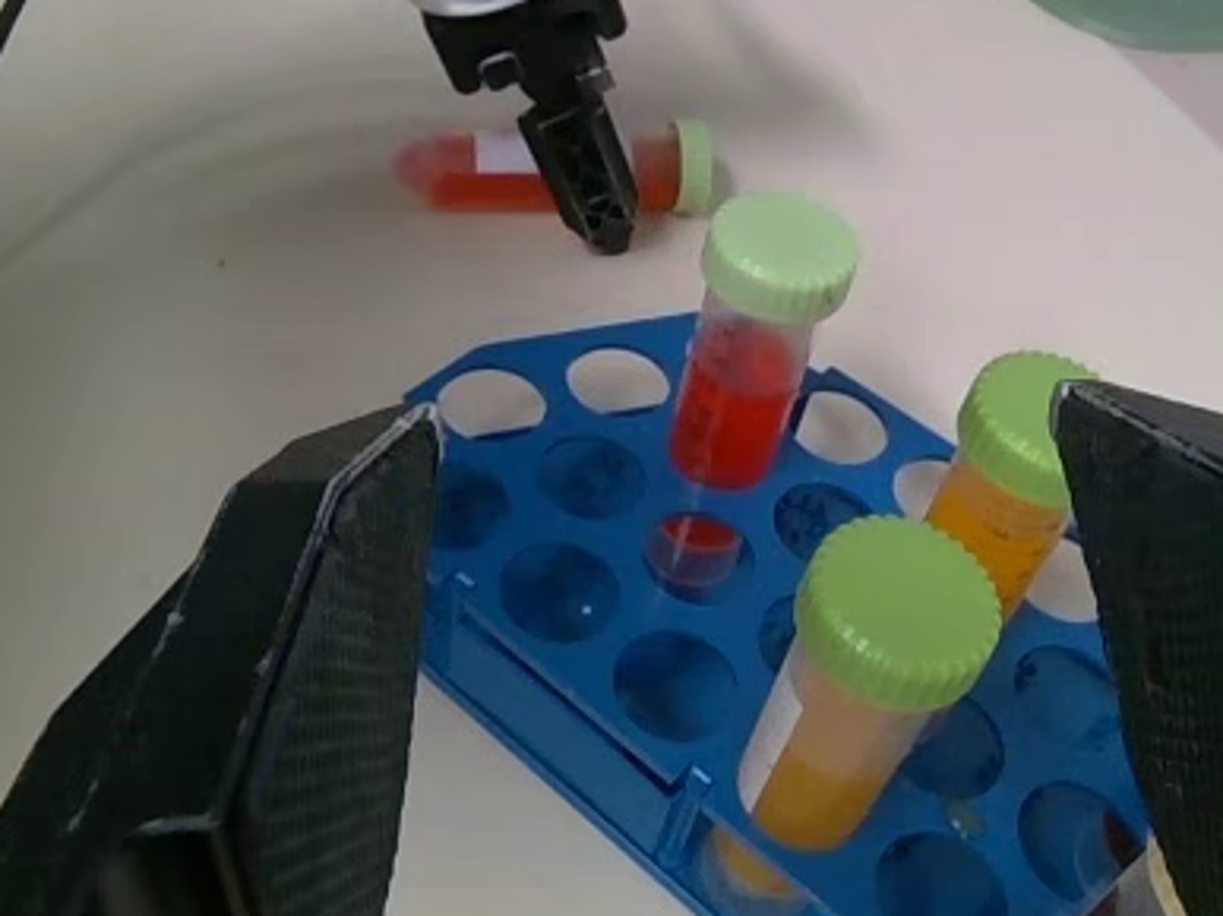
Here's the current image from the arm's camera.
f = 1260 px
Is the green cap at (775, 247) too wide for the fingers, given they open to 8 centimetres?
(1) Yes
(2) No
2

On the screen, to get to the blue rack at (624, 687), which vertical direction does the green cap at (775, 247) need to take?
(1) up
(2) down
2

